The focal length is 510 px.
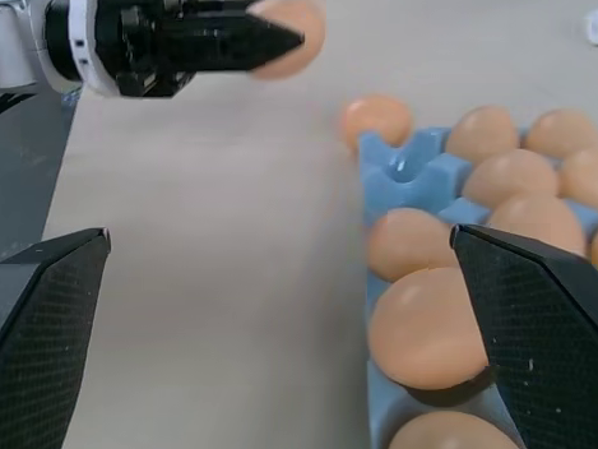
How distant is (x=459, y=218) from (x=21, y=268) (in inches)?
8.31

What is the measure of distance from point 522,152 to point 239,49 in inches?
6.06

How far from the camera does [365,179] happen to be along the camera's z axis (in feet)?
0.926

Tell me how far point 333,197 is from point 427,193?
63 mm

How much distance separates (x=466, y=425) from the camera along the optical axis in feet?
0.524

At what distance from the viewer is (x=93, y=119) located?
435 mm

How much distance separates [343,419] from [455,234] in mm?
123

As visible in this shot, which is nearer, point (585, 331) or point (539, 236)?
point (585, 331)

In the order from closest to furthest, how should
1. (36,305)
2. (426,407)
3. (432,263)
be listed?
(36,305) → (426,407) → (432,263)

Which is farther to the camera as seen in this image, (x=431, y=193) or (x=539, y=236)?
(x=431, y=193)

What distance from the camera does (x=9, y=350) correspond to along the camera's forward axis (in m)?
0.060

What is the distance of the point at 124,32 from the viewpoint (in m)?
0.257

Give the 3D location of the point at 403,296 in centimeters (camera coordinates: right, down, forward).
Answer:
(3.8, 2.6, 19.0)

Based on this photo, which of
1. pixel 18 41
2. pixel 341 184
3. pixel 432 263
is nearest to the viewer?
pixel 432 263

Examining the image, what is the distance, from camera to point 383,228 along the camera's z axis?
22.8 centimetres

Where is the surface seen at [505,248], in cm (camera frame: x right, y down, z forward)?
(3.5, 0.4, 8.9)

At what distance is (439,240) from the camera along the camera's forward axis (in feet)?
0.734

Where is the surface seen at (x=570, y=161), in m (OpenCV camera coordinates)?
(0.138, -0.033, 0.267)

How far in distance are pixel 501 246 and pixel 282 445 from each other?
5.58 inches

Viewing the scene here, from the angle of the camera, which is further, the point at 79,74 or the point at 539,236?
the point at 79,74

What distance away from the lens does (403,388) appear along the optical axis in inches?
7.17

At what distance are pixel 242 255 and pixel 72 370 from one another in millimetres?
204

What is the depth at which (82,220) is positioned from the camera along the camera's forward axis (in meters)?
0.316
